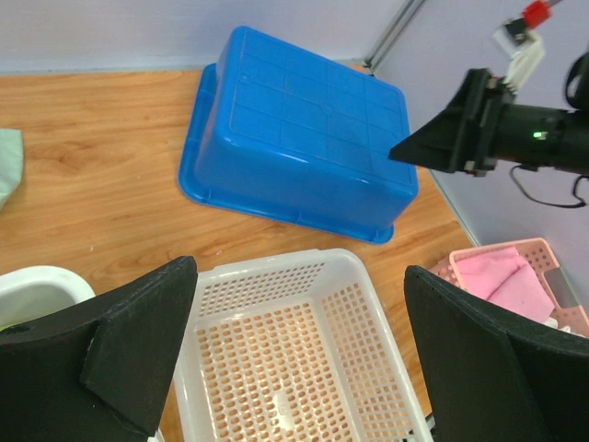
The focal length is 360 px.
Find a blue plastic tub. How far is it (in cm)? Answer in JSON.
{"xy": [293, 133], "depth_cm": 51.8}
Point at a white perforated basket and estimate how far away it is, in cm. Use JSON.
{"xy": [289, 358], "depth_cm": 50.4}
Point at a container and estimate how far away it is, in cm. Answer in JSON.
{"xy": [535, 249], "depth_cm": 73.2}
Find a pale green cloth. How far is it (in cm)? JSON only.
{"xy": [11, 137], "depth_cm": 47.0}
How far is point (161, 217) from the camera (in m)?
0.516
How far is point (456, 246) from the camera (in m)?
0.743
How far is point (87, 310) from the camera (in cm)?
8.8
